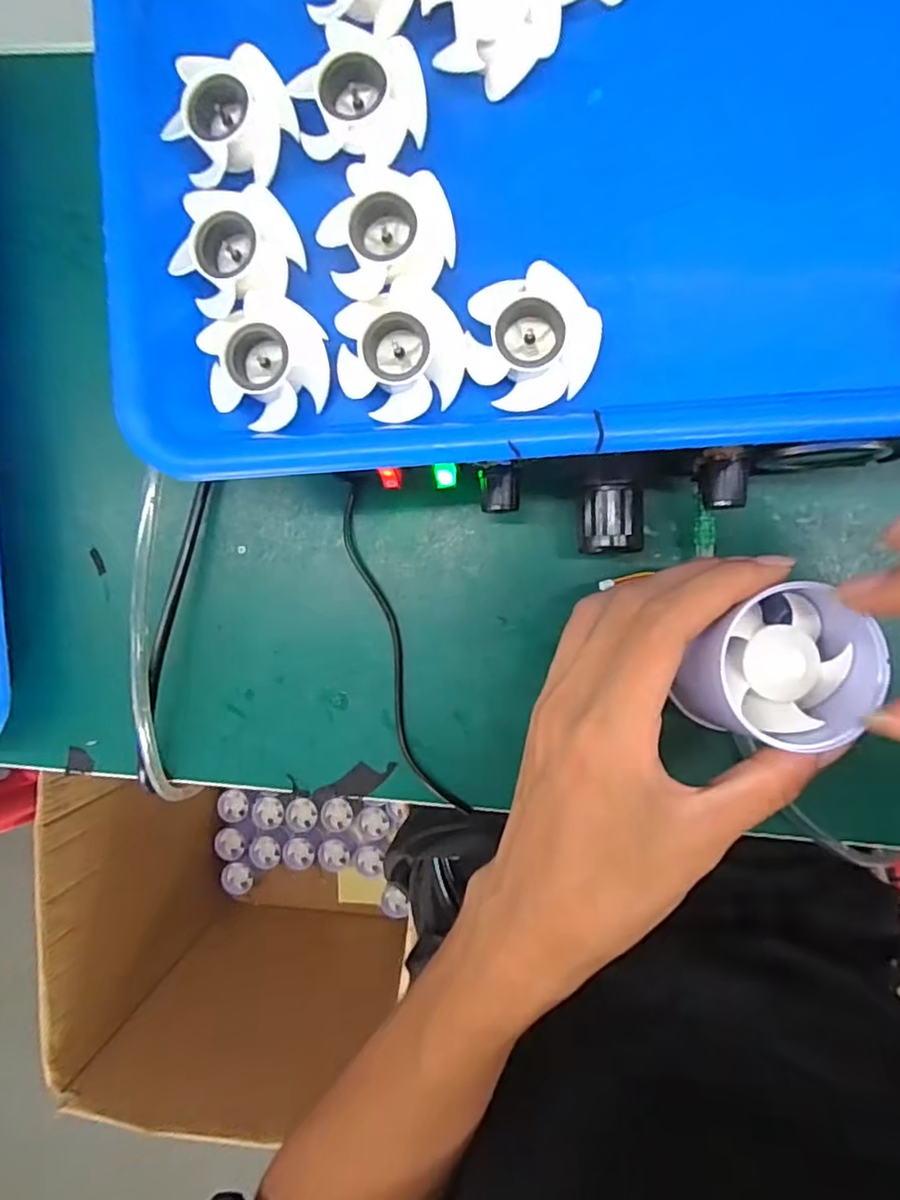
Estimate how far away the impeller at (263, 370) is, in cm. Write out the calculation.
Opposite edges: (263, 291), (263, 433)
True size ~ 5.0 cm
Apparent size = 433 - 291 = 142 px
Focal length ~ 620 px
Distance = focal length * true size / apparent size = 620 * 5.0 / 142 = 21.8 cm
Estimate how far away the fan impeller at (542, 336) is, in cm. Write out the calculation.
Opposite edges: (535, 261), (535, 411)
True size ~ 5.1 cm
Apparent size = 411 - 261 = 150 px
Distance = focal length * true size / apparent size = 620 * 5.1 / 150 = 21.1 cm
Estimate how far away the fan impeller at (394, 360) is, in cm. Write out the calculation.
Opposite edges: (400, 282), (400, 425)
True size ~ 4.9 cm
Apparent size = 425 - 282 = 143 px
Distance = focal length * true size / apparent size = 620 * 4.9 / 143 = 21.2 cm
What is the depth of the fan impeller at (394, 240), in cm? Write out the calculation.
Opposite edges: (316, 231), (456, 232)
True size ~ 4.7 cm
Apparent size = sqrt((456 - 316)**2 + (232 - 231)**2) = 140 px
Distance = focal length * true size / apparent size = 620 * 4.7 / 140 = 20.8 cm
